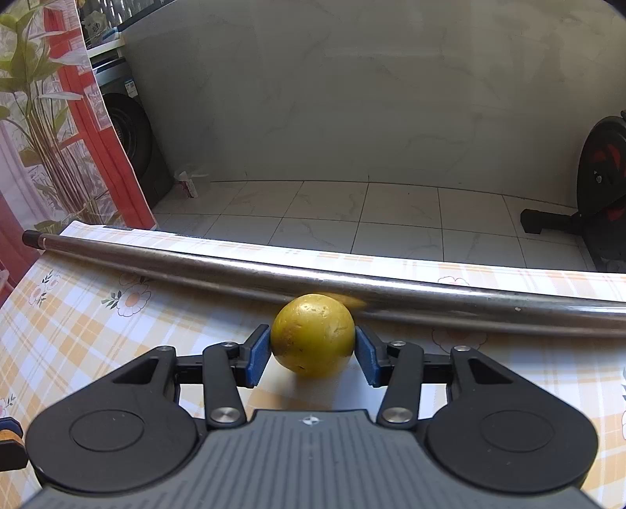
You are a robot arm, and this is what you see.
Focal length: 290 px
real distance the surface at (x=142, y=99) to the surface at (x=249, y=234) = 97.9 centimeters
metal pipe (x, y) = (x=430, y=294)
the surface at (x=487, y=336) depth estimate = 15.7 centimeters
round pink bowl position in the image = no round pink bowl visible
pixel of the round yellow fruit = (x=313, y=339)
estimated depth of the tiled floor @ (x=391, y=219) = 102.5 centimeters
